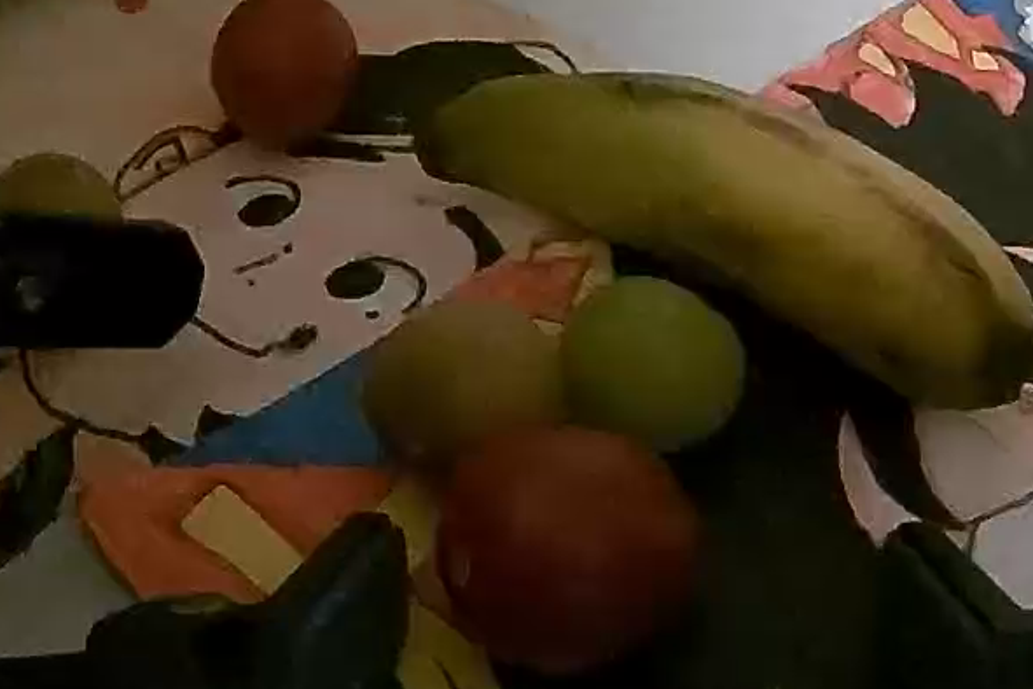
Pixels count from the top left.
Is the banana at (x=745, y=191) most distant from the left or right edge of the photo?
left

Treating the picture as a map oriented with north at the top, which is further south: the banana or the red fruit at (x=570, y=546)?
the red fruit

Scanning the image from left to right, is the banana passed before the red fruit at (x=570, y=546)?
no

